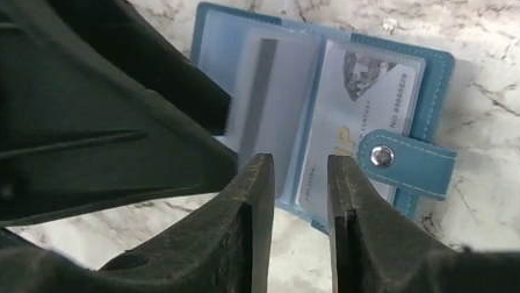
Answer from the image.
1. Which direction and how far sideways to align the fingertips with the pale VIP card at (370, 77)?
Looks like 2.9 cm right.
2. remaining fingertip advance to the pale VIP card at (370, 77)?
8.0 cm.
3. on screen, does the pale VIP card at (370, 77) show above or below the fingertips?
The pale VIP card at (370, 77) appears above the fingertips in the photo.
